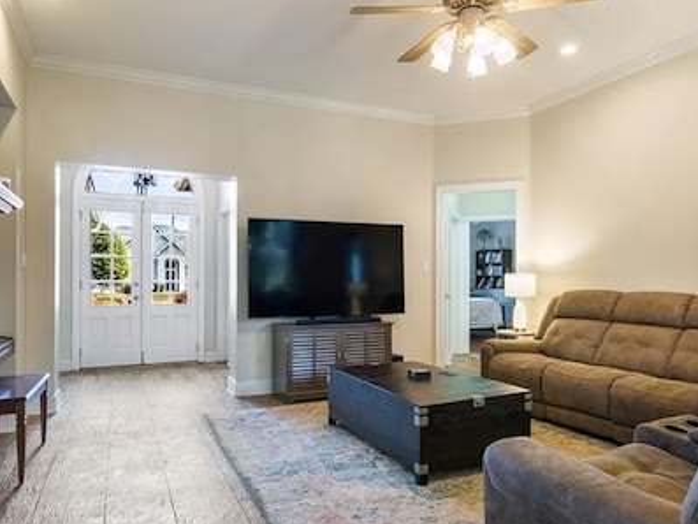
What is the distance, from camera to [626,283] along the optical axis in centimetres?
452

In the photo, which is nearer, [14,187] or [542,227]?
[14,187]

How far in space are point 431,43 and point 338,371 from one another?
226cm

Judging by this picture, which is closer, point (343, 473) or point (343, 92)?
point (343, 473)

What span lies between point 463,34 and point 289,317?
304 centimetres

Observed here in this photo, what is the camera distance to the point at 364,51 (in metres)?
4.21

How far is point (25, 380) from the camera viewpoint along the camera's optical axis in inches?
131

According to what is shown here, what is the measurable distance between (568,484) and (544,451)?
0.19 meters

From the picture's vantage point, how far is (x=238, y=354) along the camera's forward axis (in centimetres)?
498

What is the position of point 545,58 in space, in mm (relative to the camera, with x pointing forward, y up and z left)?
(4349, 1688, -1649)

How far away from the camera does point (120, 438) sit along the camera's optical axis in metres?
3.68

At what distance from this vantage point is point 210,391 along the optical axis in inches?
205

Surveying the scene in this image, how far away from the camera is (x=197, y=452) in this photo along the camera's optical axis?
3374 mm

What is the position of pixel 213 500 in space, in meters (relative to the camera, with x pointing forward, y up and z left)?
(2.64, -1.24, 0.70)

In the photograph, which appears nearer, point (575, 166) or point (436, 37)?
point (436, 37)

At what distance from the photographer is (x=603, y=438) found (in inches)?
138

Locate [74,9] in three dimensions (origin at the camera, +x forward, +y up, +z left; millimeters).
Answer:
(3639, 1699, 1850)

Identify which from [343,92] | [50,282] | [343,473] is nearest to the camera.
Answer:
[343,473]

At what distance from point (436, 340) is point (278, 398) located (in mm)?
2001

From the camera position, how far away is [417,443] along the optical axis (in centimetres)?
275

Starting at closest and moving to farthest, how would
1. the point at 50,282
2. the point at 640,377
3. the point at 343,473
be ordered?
the point at 343,473
the point at 640,377
the point at 50,282

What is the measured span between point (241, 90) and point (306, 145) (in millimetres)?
805

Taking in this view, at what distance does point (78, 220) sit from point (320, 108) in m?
3.44
